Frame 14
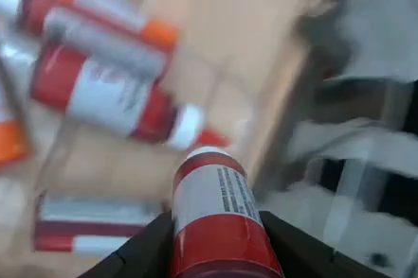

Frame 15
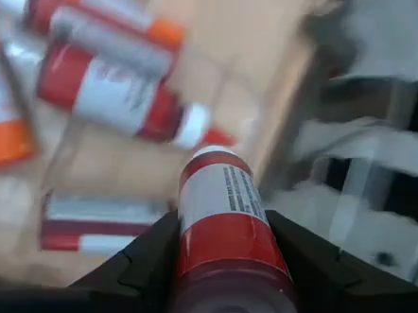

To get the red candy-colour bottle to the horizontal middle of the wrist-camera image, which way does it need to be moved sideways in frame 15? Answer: right
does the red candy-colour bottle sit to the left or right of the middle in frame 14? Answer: left
